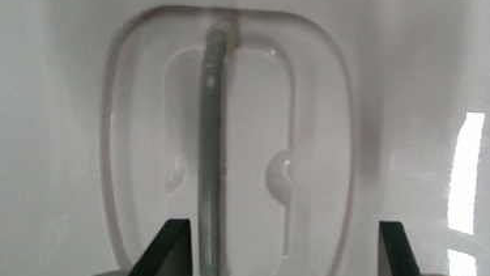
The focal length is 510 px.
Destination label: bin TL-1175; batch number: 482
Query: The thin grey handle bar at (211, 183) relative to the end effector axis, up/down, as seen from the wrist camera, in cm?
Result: 1.7 cm up
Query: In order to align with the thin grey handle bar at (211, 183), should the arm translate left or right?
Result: left
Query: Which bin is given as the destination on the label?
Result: Bin TL-1175
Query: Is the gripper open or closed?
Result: The gripper is open, with a gap between its two fingers.
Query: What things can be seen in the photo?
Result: A glossy pale surface with a rounded recessed panel, a long grey bar, and two dark gripper fingers are in view.
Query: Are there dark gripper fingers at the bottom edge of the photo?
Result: Yes, two of them.
